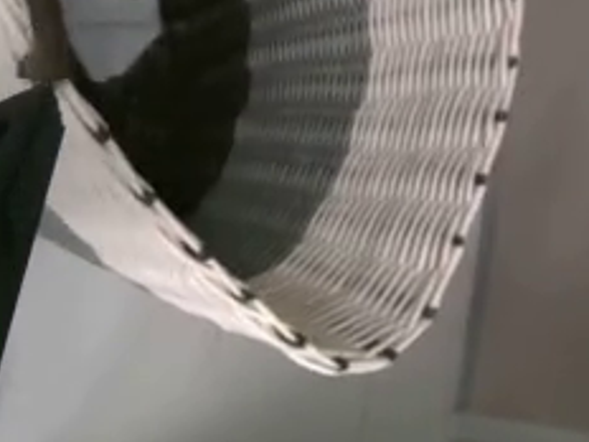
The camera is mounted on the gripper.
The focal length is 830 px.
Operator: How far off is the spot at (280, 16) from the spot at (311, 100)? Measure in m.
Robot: 0.090
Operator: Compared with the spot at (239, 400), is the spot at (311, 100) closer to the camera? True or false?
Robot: true
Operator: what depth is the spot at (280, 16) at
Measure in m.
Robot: 0.694
